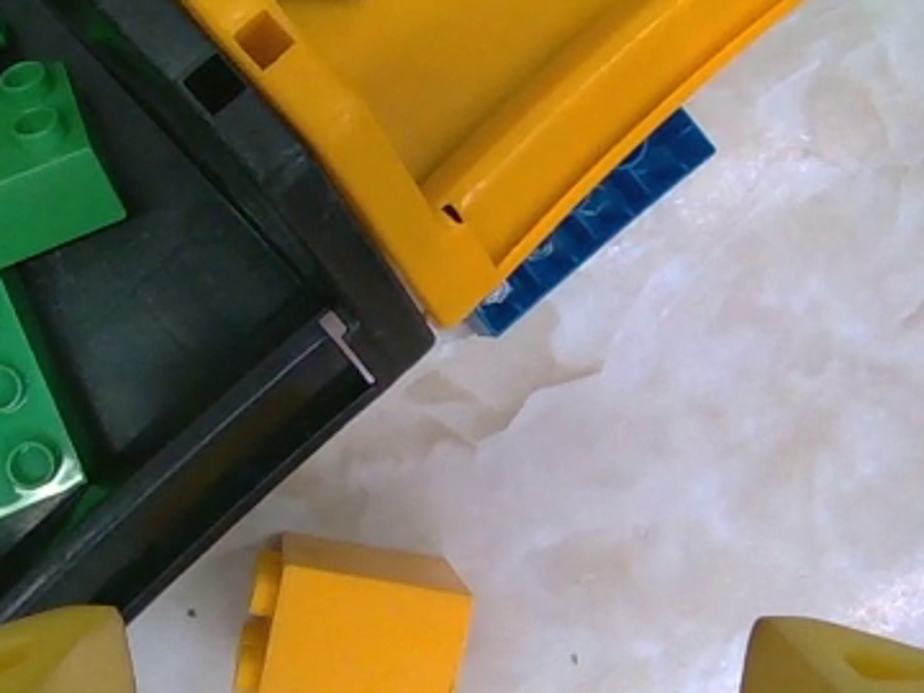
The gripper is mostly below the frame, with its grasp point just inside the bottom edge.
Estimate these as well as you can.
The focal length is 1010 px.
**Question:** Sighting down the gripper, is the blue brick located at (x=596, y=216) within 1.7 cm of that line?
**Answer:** no

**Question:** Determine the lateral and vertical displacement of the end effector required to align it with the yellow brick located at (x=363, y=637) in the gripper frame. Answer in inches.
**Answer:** Move the gripper 0.6 in left and 2.9 in down.

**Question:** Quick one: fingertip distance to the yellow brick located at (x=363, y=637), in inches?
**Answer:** About 4.3 in straight-line.

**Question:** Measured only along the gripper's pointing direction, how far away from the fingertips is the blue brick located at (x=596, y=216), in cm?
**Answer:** Still 13.7 cm.

